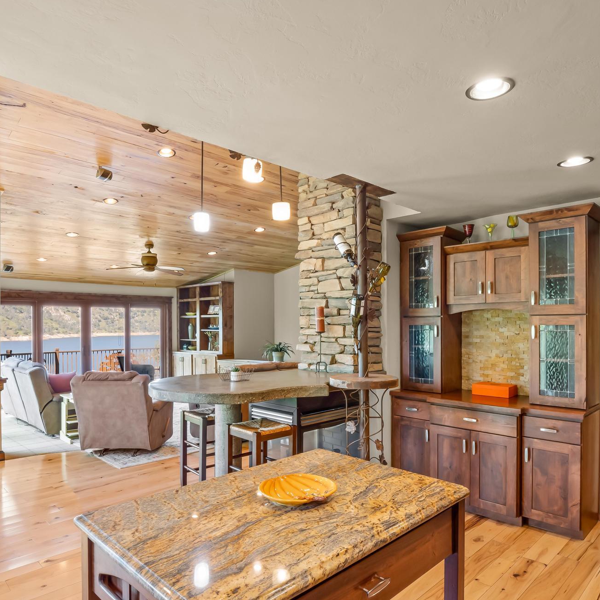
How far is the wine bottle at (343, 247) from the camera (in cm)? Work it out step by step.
Edges: (334, 234), (355, 266)
True span ≈ 27.2 cm
Apparent span = √((355 - 334)² + (266 - 234)²) = 38 px
Focal length ≈ 440 px
Distance = focal length × true span / apparent span = 440 × 27.2 / 38 = 314.9 cm
